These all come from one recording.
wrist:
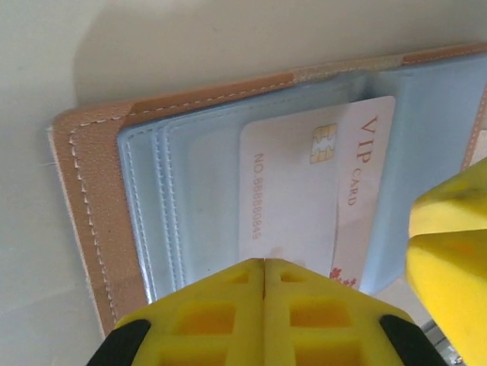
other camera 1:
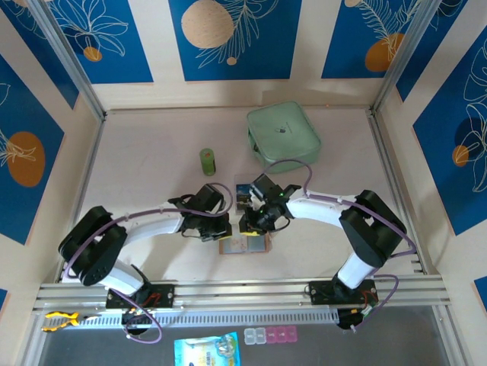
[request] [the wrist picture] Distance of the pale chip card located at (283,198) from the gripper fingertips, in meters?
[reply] 0.022 m.
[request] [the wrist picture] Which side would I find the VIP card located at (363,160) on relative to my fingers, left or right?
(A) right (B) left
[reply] A
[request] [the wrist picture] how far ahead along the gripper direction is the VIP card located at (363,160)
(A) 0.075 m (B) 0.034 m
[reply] B
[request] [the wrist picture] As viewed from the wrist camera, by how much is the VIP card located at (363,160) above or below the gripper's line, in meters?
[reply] 0.015 m up.
